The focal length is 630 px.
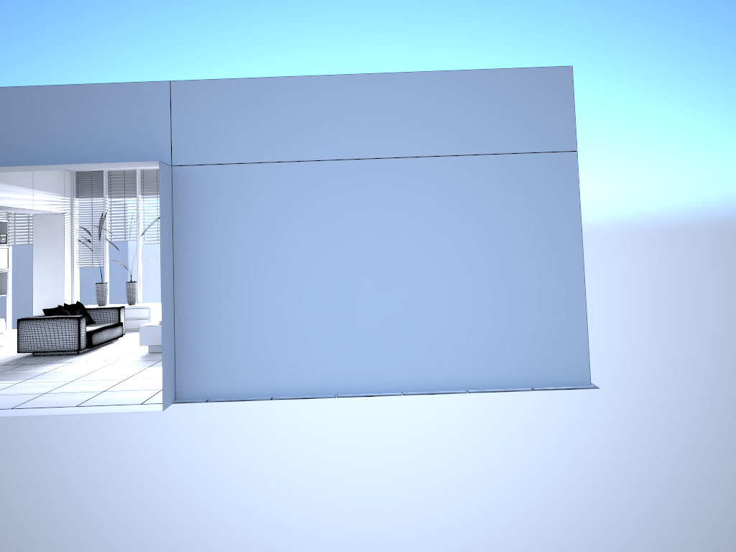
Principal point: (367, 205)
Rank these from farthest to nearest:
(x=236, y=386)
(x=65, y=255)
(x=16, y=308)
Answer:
(x=16, y=308) > (x=65, y=255) > (x=236, y=386)

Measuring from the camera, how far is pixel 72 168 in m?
6.02

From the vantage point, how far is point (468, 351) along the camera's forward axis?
5.96 meters

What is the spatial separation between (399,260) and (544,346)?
1576mm

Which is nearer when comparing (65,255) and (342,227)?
(342,227)

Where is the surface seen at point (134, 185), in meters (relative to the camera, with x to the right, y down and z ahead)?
(-4.67, -0.39, 12.64)

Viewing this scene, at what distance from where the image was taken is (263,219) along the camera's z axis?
6.05 meters

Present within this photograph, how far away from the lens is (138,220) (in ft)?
40.2

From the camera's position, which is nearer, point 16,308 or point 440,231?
point 440,231

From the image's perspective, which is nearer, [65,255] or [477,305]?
[477,305]

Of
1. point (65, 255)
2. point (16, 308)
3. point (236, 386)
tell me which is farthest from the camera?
point (16, 308)

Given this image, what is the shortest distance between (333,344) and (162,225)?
1927mm

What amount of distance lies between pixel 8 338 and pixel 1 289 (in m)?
1.04

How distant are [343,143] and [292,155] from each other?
0.50 meters

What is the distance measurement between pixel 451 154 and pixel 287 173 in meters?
1.58

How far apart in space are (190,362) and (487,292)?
2885 millimetres

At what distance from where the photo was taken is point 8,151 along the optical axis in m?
6.11

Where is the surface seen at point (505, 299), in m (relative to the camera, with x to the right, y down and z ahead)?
(1.30, 0.89, 5.99)

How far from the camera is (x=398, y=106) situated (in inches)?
241

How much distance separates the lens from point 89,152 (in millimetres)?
6105

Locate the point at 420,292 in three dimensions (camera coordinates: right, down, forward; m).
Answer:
(0.50, 0.83, 6.00)

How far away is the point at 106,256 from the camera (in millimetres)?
12226

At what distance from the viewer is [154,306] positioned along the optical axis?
11703mm
